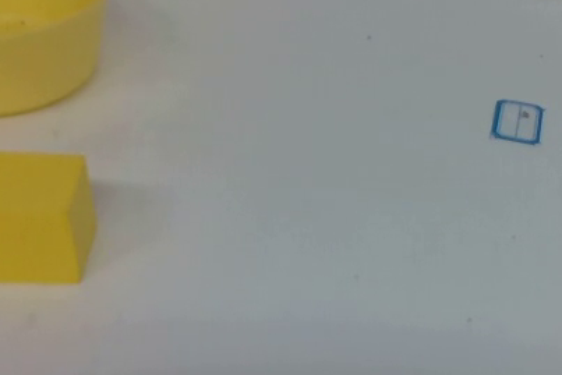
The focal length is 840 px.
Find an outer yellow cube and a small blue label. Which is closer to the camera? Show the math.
Outer yellow cube: at (31, 219), depth ~ 30.5 cm
Small blue label: at (516, 120), depth ~ 44.9 cm
Depths: 30.5 < 44.9
Answer: outer yellow cube
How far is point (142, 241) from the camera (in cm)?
35.2
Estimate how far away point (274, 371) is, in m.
0.308
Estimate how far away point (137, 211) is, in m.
0.366
